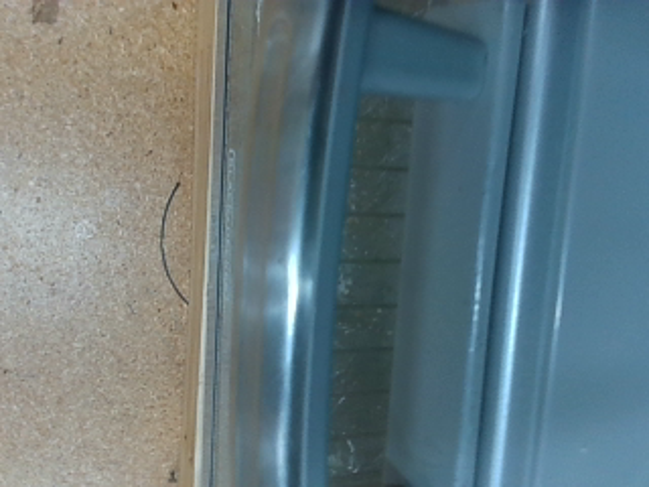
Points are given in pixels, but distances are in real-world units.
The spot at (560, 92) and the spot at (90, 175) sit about 267 millimetres from each other.
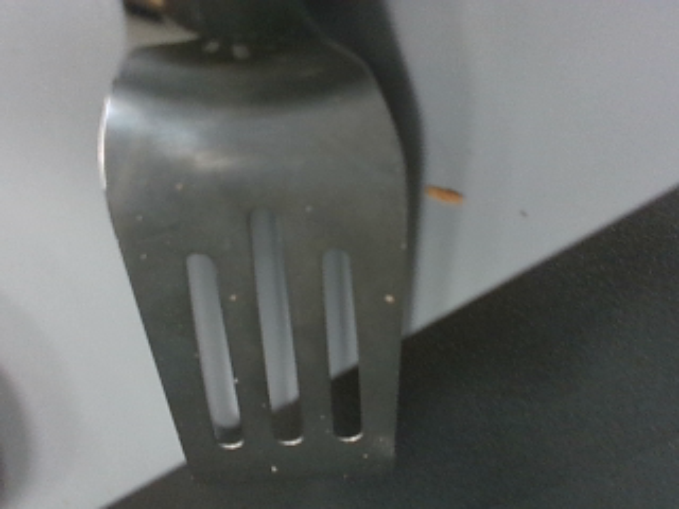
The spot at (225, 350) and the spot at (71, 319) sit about 27 millimetres from each other.
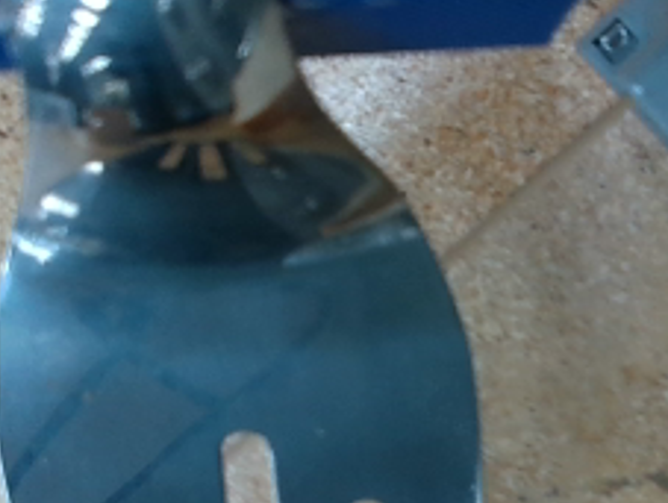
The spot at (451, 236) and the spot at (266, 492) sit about 61 millimetres from each other.
